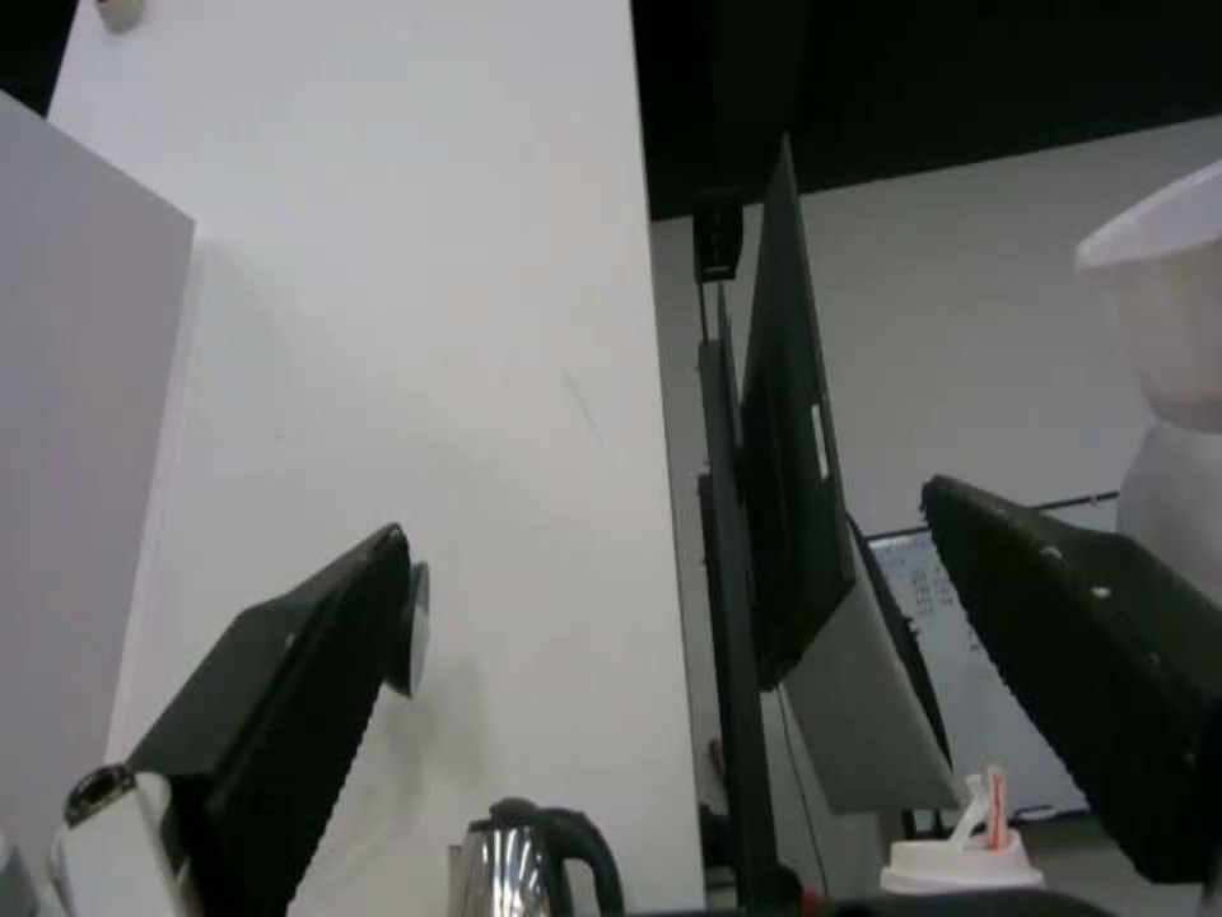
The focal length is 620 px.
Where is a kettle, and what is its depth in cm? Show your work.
Location: (516, 851)
Endpoints: (458, 857), (612, 857)
Apparent span = 612 − 458 = 154 px
Physical span ≈ 17.2 cm
Distance from the camera = focal length × physical span / apparent span = 620 × 17.2 / 154 = 69.2 cm
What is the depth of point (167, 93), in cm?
116.0
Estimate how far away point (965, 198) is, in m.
3.017
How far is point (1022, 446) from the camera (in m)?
2.691
